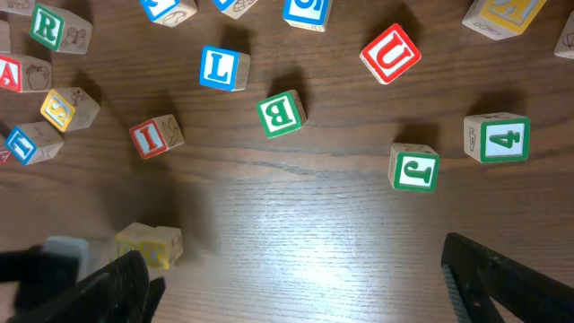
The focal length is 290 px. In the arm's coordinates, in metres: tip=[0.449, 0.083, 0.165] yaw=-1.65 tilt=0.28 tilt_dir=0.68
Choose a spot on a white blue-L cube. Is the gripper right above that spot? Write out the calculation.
White blue-L cube: at (224, 72)
Spot straight below the gripper: (323, 157)
Error right in the image ≈ -0.077 m
Error up in the image ≈ 0.071 m
Image right, in the arm's axes = (cos(yaw), sin(yaw)) = (cos(-1.65), sin(-1.65)) = (-0.079, -0.997)
Image up, in the arm's axes = (-sin(yaw), cos(yaw)) = (0.997, -0.079)
Move = error right · image right + error up · image up = -0.077 · (-0.079, -0.997) + 0.071 · (0.997, -0.079) = (0.077, 0.071) m
New position = tip + move = (0.449, 0.083) + (0.077, 0.071) = (0.526, 0.154) m
Length of the move = √(0.077² + 0.071²) = 0.105 m
Lined up (within 0.02 m)? 0.105 ≥ 0.02, so no
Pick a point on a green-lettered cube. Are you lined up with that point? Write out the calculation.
Green-lettered cube: at (497, 131)
Spot straight below the gripper: (323, 157)
Error right in the image ≈ 0.121 m
Error up in the image ≈ 0.032 m
Image right, in the arm's axes = (cos(yaw), sin(yaw)) = (cos(-1.65), sin(-1.65)) = (-0.079, -0.997)
Image up, in the arm's axes = (-sin(yaw), cos(yaw)) = (0.997, -0.079)
Move = error right · image right + error up · image up = 0.121 · (-0.079, -0.997) + 0.032 · (0.997, -0.079) = (0.022, -0.123) m
New position = tip + move = (0.449, 0.083) + (0.022, -0.123) = (0.471, -0.040) m
Length of the move = √(0.022² + (-0.123)²) = 0.125 m
Lined up (within 0.02 m)? 0.125 ≥ 0.02, so no
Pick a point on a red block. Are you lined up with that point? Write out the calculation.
Red block: at (391, 54)
Spot straight below the gripper: (323, 157)
Error right in the image ≈ 0.047 m
Error up in the image ≈ 0.082 m
Image right, in the arm's axes = (cos(yaw), sin(yaw)) = (cos(-1.65), sin(-1.65)) = (-0.079, -0.997)
Image up, in the arm's axes = (-sin(yaw), cos(yaw)) = (0.997, -0.079)
Move = error right · image right + error up · image up = 0.047 · (-0.079, -0.997) + 0.082 · (0.997, -0.079) = (0.078, -0.053) m
New position = tip + move = (0.449, 0.083) + (0.078, -0.053) = (0.527, 0.030) m
Length of the move = √(0.078² + (-0.053)²) = 0.094 m
Lined up (within 0.02 m)? 0.094 ≥ 0.02, so no
